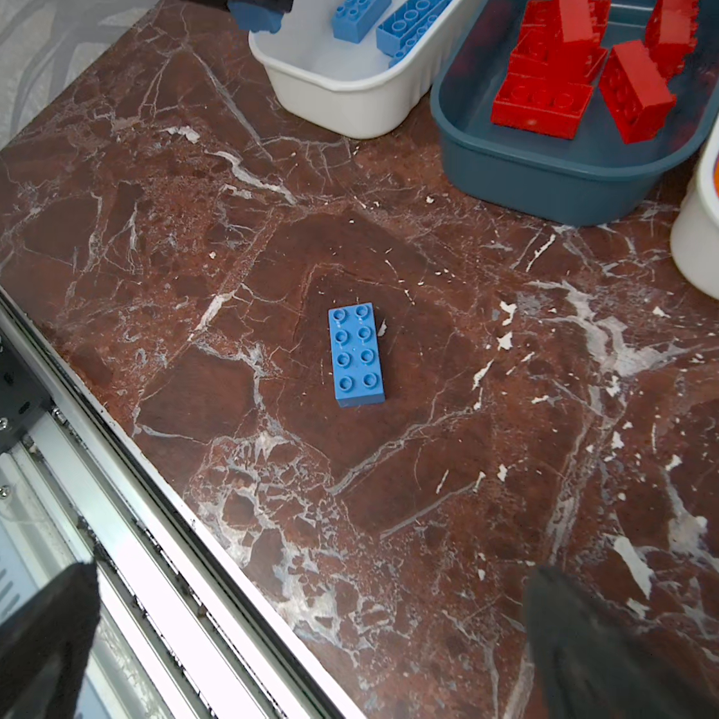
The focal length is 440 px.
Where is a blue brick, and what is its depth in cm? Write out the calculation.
Location: (352, 328)
Endpoints: (348, 306), (361, 404)
Apparent size = sqrt((361 - 348)^2 + (404 - 306)^2) = 99 px
Actual size: about 6.6 cm
Distance from the camera = focal length * actual size / apparent size = 440 * 6.6 / 99 = 29.3 cm
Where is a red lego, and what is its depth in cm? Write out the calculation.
Location: (636, 93)
Endpoints: (615, 46), (657, 133)
Apparent size = sqrt((657 - 615)^2 + (133 - 46)^2) = 97 px
Actual size: about 6.9 cm
Distance from the camera = focal length * actual size / apparent size = 440 * 6.9 / 97 = 31.3 cm
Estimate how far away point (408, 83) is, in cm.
35.6
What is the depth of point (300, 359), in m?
0.327
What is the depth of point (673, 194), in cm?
30.7
